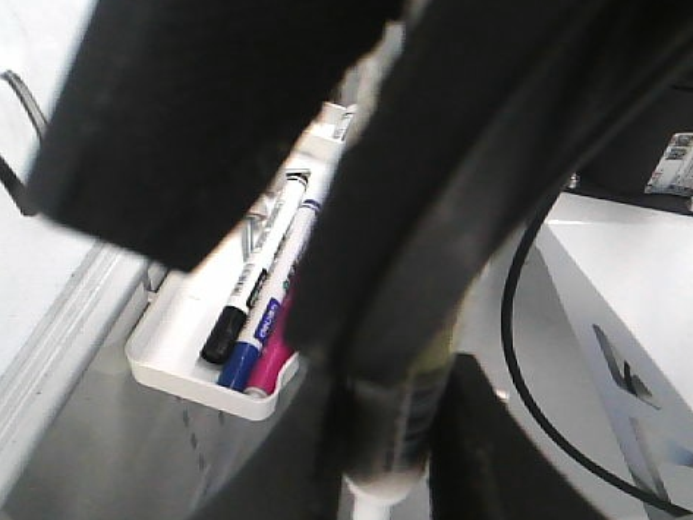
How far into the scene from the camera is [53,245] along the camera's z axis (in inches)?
9.83

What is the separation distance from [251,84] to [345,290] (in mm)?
20

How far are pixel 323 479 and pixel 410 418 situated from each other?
0.061 feet

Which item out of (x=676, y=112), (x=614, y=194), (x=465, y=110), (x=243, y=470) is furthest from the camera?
(x=614, y=194)

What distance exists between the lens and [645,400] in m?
0.412

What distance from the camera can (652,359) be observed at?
37.8 cm

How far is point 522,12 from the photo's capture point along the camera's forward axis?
0.150ft

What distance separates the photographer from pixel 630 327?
0.383 meters

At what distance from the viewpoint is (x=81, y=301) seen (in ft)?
0.825

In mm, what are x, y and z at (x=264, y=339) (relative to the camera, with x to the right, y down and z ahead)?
(-47, 45, 427)

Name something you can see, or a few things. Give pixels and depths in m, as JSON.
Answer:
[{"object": "small white tray", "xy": [161, 353], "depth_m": 0.419}, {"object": "marker", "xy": [393, 443], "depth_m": 0.097}]

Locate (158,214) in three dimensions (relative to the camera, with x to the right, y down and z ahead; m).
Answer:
(-0.017, -0.004, 0.069)

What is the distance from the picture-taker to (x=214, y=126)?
61 mm

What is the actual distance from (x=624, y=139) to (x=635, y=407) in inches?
6.31

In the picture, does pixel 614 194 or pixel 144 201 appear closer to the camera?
pixel 144 201

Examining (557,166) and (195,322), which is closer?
(557,166)

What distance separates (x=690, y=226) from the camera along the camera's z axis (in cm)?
39.4
